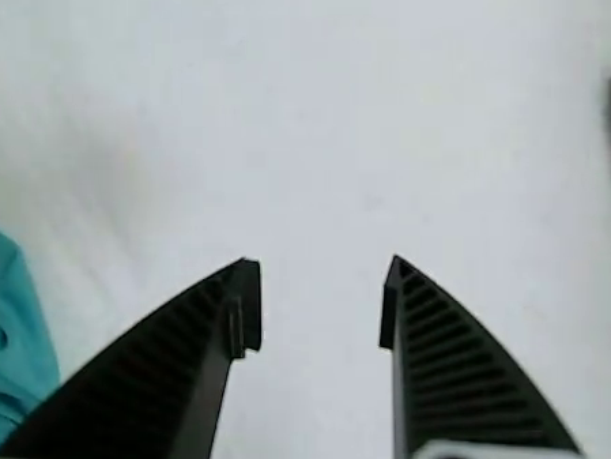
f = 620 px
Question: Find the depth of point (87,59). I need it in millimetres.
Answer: About 218 mm.

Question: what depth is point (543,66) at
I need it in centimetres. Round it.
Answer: About 21 cm.

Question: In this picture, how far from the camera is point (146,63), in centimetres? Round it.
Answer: About 22 cm.

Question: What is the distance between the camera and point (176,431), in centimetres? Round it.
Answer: About 9 cm.

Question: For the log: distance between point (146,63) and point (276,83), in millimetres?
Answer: About 48 mm.

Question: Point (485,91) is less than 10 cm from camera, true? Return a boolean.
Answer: False

